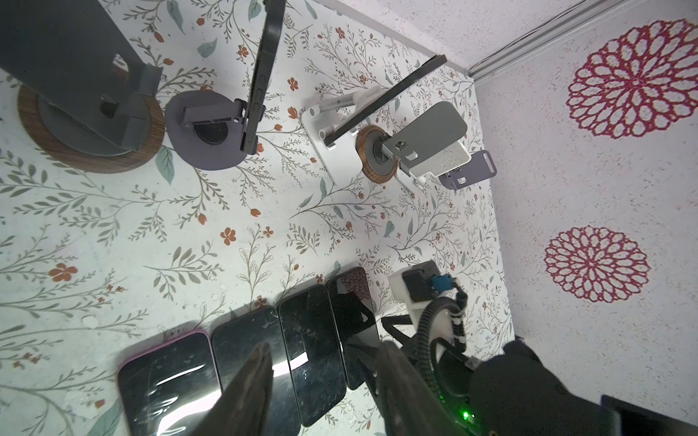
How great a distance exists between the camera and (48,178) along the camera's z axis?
0.19 m

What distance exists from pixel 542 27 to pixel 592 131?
0.26 metres

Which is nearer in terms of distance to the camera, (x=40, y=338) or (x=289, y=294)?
(x=40, y=338)

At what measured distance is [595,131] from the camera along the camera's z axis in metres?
0.56

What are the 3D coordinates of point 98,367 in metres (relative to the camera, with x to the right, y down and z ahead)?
(-0.188, 0.117, 0.200)

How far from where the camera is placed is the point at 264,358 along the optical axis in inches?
3.25

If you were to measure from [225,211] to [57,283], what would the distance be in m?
0.14

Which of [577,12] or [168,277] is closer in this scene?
[168,277]

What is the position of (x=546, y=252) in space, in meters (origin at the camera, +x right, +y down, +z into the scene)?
(0.583, 0.091, 0.649)

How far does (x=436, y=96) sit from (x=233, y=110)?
19.97 inches

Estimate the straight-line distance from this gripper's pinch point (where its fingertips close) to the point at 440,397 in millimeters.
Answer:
199

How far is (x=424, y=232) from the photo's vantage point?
1.573 ft

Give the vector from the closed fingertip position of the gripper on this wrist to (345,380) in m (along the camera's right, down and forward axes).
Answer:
(0.024, 0.158, 0.235)

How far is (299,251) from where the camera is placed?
31.8 centimetres

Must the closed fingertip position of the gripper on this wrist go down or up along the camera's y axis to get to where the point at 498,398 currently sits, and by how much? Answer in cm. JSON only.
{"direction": "down", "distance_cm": 5.9}

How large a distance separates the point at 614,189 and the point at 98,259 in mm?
911

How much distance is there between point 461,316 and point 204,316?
0.27 m

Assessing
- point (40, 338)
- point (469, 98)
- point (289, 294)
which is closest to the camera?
point (40, 338)

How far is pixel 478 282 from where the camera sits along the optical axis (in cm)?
58.7

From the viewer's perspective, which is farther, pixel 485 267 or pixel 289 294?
pixel 485 267

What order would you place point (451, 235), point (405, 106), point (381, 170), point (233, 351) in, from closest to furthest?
point (233, 351) < point (381, 170) < point (405, 106) < point (451, 235)

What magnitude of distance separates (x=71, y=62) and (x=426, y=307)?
0.995 ft

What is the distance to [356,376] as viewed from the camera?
1.113 ft

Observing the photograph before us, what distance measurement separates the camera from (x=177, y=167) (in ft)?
0.81

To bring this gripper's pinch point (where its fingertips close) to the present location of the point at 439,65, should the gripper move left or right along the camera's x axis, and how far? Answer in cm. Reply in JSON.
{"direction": "right", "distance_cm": 10.5}

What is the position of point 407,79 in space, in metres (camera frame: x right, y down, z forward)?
(0.069, -0.111, 0.211)

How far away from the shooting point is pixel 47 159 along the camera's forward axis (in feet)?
0.64
